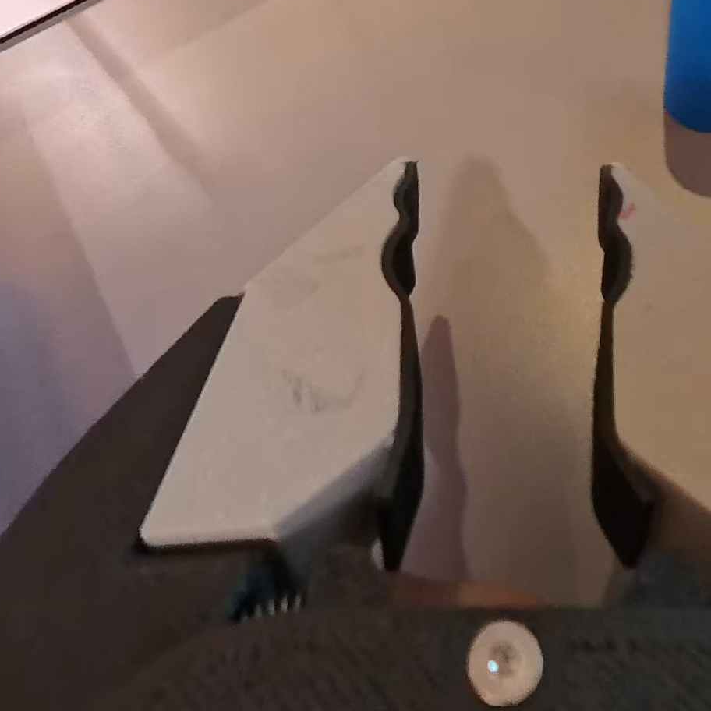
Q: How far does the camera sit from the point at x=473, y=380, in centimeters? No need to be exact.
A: 18 cm
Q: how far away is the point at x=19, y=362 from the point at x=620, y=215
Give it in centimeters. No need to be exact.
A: 20 cm
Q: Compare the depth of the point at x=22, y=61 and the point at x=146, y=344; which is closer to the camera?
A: The point at x=146, y=344
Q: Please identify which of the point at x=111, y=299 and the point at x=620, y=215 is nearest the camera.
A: The point at x=620, y=215
